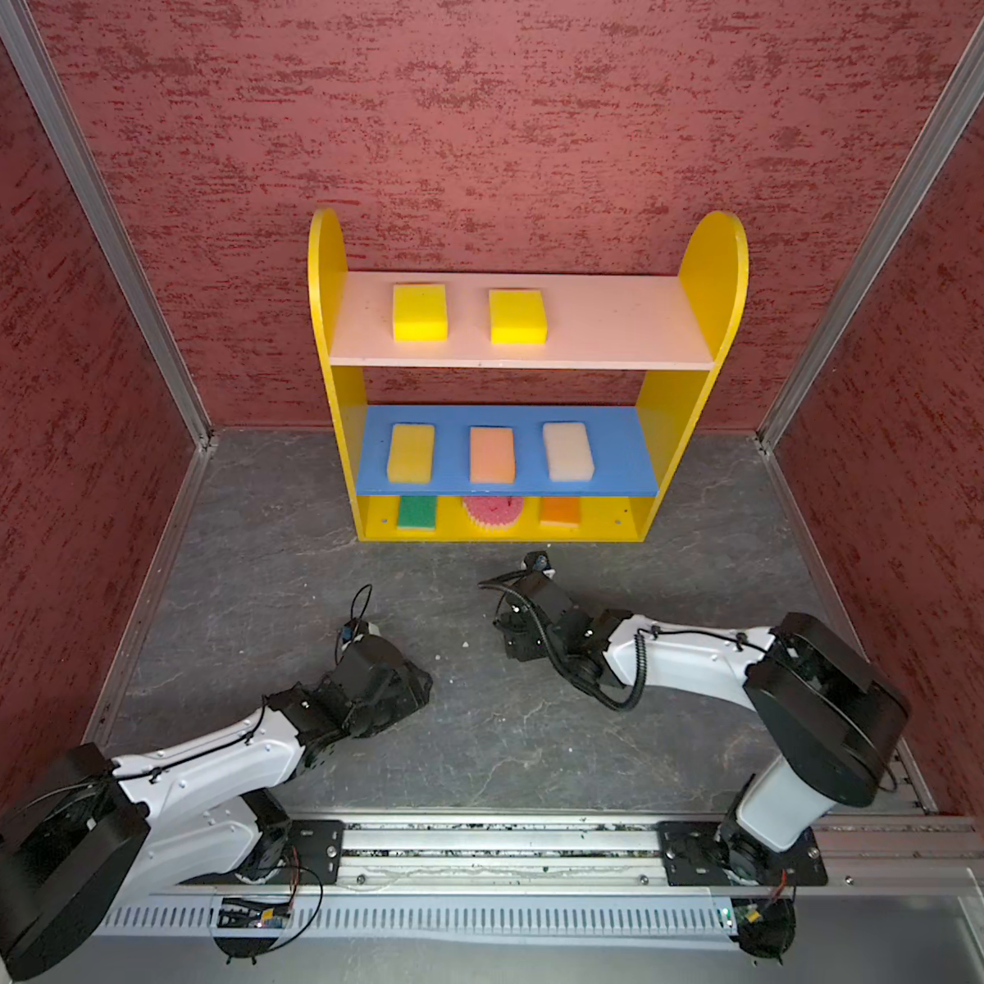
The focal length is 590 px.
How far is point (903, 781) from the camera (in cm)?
84.0
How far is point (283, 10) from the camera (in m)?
0.719
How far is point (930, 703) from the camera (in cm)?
84.9
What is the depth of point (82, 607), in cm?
88.2
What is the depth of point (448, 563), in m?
1.037
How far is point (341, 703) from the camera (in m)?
0.666
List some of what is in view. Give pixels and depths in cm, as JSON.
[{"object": "green yellow sponge", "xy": [416, 512], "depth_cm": 107.1}, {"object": "pale pink sponge", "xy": [569, 449], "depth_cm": 99.1}, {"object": "salmon pink sponge", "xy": [492, 448], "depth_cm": 98.3}, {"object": "dark yellow sponge", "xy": [411, 457], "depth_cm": 98.0}]
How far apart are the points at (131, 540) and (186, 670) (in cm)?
26.5
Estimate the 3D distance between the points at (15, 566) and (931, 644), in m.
1.246
